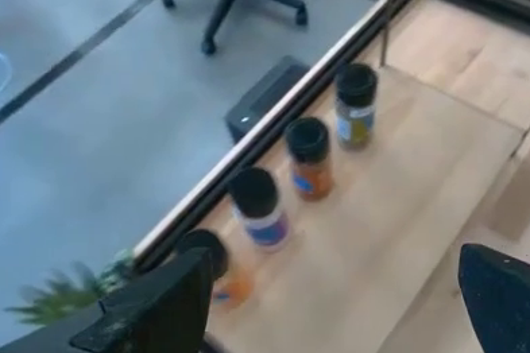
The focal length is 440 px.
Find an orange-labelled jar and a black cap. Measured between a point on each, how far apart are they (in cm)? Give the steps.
Orange-labelled jar: pixel (308, 136), depth: about 41.6 cm
Black cap: pixel (254, 193), depth: about 38.6 cm
Offset in the image plane: about 7.2 cm
Depth offset = 41.6 - 38.6 = 3.0 cm
Straight-line distance = sqrt(offset in the image plane^2 + depth offset^2) = sqrt(7.2^2 + 3.0^2) = 7.8 cm
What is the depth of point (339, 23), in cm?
178.4
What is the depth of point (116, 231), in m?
1.446
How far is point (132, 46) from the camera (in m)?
1.849
